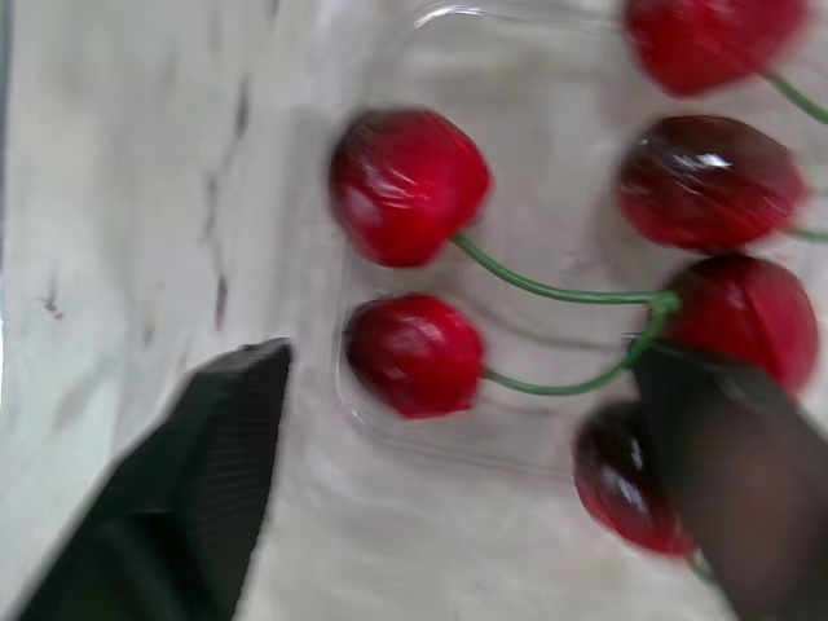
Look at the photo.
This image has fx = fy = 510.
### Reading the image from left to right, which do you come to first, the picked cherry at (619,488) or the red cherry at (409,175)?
the red cherry

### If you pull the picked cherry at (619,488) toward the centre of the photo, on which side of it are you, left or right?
left

